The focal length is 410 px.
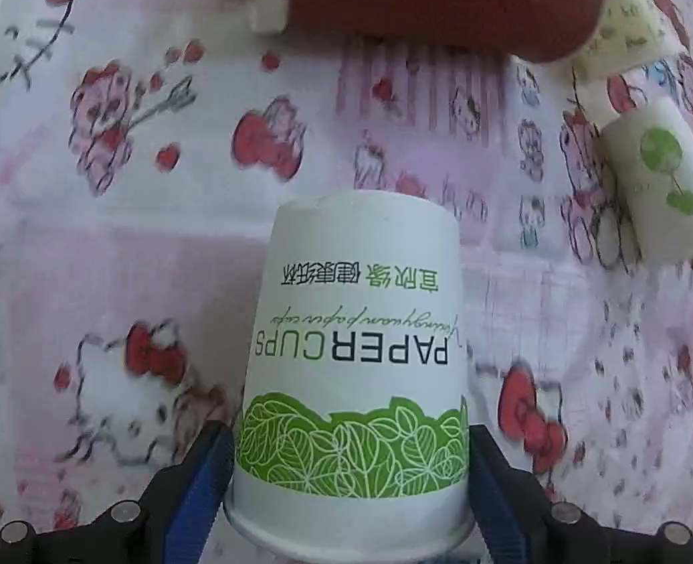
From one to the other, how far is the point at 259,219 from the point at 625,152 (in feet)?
0.612

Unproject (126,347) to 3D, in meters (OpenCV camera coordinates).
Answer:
(-0.077, 0.021, 0.127)

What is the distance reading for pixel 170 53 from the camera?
133 millimetres

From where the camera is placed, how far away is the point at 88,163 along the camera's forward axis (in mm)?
125

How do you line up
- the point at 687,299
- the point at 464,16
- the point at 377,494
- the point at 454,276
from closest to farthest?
the point at 377,494 → the point at 454,276 → the point at 464,16 → the point at 687,299

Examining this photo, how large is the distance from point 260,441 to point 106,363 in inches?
3.02

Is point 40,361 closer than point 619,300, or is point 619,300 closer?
point 40,361

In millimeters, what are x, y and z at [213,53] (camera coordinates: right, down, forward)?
(-51, -90, 137)

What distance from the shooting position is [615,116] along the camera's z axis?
0.203m

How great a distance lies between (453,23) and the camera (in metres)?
0.124

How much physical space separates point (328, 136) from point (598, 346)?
173 mm

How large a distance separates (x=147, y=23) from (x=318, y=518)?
18.0cm

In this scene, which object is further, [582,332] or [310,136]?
[582,332]

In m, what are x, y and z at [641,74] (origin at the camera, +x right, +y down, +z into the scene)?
(0.206, -0.153, 0.208)

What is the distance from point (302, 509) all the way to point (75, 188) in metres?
0.129

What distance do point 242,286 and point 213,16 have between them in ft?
0.367

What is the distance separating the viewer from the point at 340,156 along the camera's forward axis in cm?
15.2

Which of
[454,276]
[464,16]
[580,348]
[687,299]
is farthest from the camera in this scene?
[687,299]

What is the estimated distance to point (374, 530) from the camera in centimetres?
7.2

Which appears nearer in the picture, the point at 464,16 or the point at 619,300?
the point at 464,16

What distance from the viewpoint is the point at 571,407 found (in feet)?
0.588

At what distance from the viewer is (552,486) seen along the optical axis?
17.1 cm

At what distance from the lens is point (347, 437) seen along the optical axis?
77 millimetres
